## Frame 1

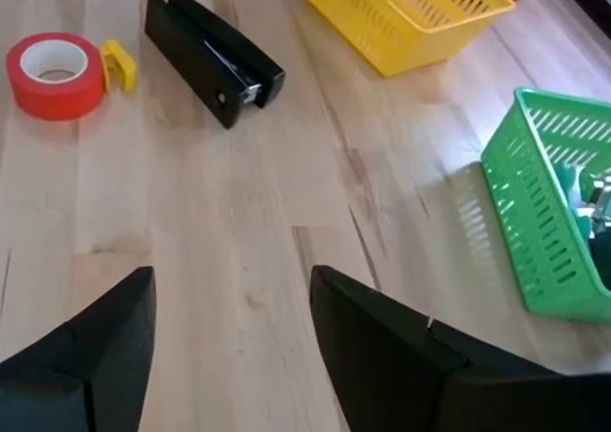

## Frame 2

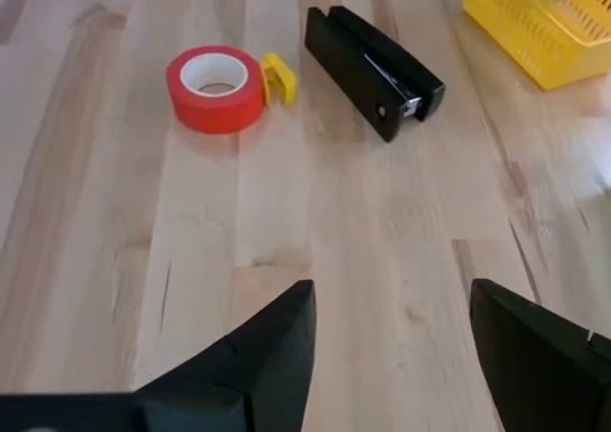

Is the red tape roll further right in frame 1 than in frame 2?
No.
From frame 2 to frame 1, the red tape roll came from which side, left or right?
Right.
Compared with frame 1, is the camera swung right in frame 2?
No.
